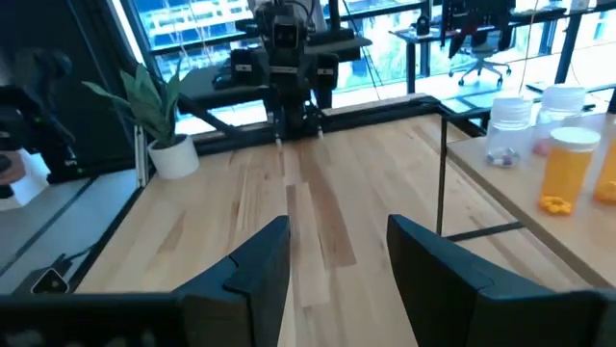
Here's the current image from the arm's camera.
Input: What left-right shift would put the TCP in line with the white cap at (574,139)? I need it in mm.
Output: right: 158 mm
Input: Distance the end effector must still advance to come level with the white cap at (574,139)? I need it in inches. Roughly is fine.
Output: 4 in
